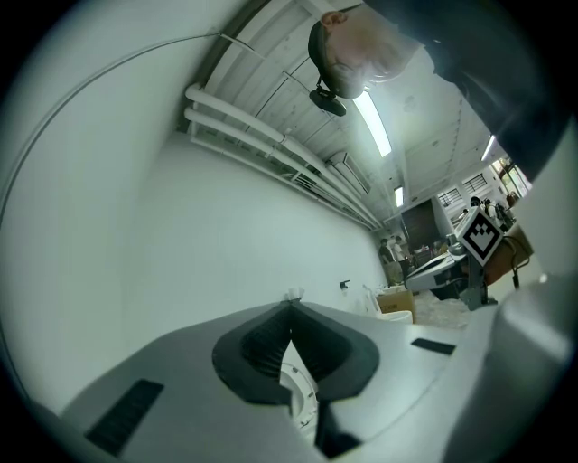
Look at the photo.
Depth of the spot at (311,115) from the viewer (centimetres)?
146.0 cm
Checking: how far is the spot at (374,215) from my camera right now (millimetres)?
4122 mm
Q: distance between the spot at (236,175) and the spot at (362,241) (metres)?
3.352 m
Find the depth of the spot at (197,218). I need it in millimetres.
925 mm
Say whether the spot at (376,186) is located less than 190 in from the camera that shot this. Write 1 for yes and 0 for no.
1
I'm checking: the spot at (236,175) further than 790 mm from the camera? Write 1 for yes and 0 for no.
1
